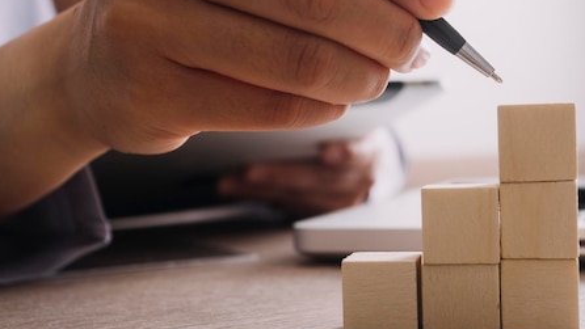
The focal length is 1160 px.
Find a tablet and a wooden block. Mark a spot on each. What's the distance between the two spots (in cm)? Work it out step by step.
Tablet: at (234, 152), depth ≈ 59.3 cm
Wooden block: at (382, 292), depth ≈ 33.7 cm
Difference across the image ≈ 8.0 cm
Depth difference = 59.3 − 33.7 = 25.6 cm
Distance = √(difference across the image² + depth difference²) = √(8.0² + 25.6²) = 26.8 cm
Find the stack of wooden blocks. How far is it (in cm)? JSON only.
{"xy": [484, 245], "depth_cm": 33.3}
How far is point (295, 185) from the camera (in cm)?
64.0
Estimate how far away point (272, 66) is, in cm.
35.3
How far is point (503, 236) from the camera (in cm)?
33.3
